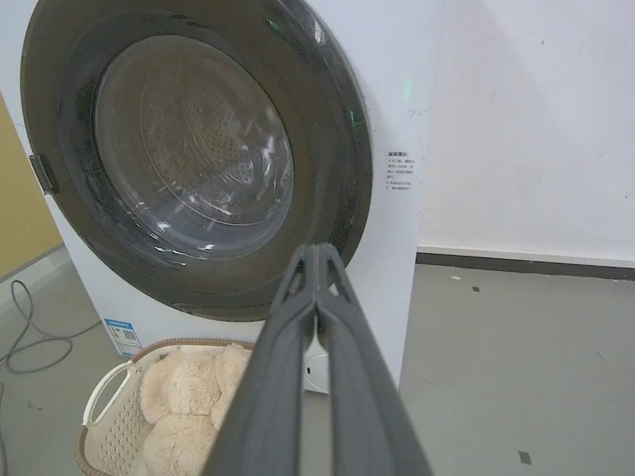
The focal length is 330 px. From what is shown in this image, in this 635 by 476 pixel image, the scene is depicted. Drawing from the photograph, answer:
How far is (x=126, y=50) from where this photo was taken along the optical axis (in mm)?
388

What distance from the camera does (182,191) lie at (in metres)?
0.52

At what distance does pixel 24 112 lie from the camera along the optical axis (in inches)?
16.46

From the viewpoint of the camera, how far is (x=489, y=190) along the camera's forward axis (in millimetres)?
855

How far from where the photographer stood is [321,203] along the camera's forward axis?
389 mm

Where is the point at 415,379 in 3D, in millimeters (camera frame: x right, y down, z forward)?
(205, 295, 675)

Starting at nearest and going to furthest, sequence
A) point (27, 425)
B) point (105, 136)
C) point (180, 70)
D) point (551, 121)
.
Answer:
point (180, 70) < point (105, 136) < point (27, 425) < point (551, 121)

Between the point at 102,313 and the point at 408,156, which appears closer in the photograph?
the point at 408,156

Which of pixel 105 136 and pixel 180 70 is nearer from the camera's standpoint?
pixel 180 70

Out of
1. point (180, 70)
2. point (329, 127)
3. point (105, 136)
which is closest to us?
point (329, 127)

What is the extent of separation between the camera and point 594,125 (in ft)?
2.40

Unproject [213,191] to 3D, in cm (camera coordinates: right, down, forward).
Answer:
(-16.4, -7.3, 50.7)

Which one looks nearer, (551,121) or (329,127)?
(329,127)

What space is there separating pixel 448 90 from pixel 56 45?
2.450 feet

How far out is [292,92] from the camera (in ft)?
1.12

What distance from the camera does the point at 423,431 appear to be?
0.58 metres

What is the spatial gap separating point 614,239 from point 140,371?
1162 millimetres

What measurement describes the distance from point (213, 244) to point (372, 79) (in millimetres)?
344

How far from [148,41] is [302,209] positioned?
27.5cm

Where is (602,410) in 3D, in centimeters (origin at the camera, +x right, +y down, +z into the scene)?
(53.7, 32.6, 59.2)

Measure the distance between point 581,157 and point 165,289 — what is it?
95.8 cm

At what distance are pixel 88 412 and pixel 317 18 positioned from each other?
23.36 inches

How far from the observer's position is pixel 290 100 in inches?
13.69
